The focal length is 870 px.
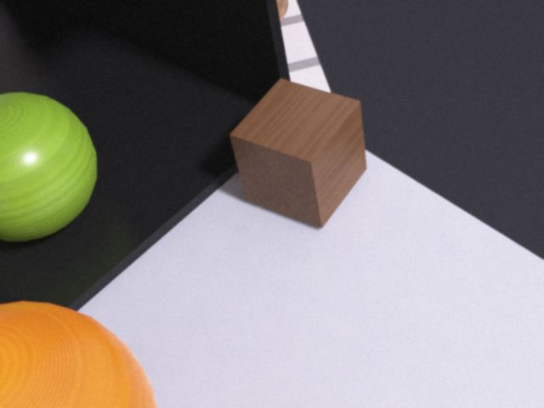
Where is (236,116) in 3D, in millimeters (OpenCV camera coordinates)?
(-16, -40, 400)

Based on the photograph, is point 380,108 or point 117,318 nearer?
point 117,318

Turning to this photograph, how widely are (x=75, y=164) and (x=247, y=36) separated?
3.70 inches

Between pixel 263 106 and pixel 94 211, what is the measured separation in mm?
87

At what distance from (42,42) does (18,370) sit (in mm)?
273

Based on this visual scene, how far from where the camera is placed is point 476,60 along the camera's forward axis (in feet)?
4.714

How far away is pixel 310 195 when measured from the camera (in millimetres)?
340

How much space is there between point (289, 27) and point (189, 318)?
0.184 m

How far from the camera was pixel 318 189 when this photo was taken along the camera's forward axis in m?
0.338

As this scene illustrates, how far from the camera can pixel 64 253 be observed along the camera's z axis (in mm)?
357

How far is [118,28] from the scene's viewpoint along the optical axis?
0.453 metres

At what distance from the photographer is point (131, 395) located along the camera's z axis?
0.250 metres

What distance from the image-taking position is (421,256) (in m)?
0.338

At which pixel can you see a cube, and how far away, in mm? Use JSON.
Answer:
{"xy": [300, 151], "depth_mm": 330}

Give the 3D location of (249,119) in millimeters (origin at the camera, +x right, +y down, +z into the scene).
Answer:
(-9, -34, 347)

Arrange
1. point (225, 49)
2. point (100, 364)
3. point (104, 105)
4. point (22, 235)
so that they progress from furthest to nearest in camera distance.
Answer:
point (104, 105) > point (225, 49) > point (22, 235) > point (100, 364)

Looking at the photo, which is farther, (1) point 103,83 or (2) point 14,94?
(1) point 103,83

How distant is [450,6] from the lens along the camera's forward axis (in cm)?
155.1
